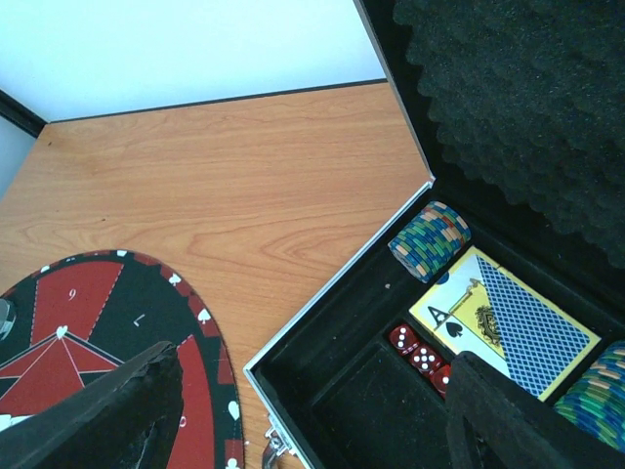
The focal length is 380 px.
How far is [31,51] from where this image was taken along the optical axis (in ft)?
1.690

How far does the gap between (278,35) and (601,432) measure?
0.413 meters

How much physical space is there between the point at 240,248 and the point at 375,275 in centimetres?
14.5

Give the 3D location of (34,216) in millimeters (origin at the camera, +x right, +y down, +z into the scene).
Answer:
(-401, -23, 546)

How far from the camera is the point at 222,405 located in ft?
1.030

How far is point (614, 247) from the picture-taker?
0.672 ft

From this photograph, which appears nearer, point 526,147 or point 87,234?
point 526,147

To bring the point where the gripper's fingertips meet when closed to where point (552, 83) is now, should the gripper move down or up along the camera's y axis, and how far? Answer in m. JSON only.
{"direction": "up", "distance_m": 0.087}

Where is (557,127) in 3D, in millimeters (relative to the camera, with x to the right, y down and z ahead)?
(101, -43, 157)

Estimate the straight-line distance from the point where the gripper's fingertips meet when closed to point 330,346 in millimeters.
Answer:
204

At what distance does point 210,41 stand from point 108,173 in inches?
9.17

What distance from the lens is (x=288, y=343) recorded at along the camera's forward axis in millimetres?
290

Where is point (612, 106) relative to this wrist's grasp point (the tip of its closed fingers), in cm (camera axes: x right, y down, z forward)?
(9.9, -7.5, 3.1)

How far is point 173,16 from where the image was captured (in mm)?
406

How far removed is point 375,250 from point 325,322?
6.8cm

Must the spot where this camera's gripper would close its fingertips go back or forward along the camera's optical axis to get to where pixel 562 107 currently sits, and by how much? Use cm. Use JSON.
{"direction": "forward", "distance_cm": 4.9}

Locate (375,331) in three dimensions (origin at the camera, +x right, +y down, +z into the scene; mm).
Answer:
(47, 74, 286)

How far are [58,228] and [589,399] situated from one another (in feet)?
1.934

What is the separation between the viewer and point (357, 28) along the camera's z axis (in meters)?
0.372

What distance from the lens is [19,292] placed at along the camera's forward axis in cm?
48.0

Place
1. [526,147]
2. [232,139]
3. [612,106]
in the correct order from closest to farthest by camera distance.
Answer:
[612,106], [526,147], [232,139]

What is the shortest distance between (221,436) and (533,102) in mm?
308

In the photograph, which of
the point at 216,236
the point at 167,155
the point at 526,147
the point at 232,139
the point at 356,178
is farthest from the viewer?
the point at 167,155

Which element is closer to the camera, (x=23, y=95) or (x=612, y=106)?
(x=612, y=106)

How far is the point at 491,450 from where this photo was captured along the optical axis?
0.255ft

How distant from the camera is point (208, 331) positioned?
1.147 feet

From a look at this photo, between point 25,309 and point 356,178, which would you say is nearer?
point 356,178
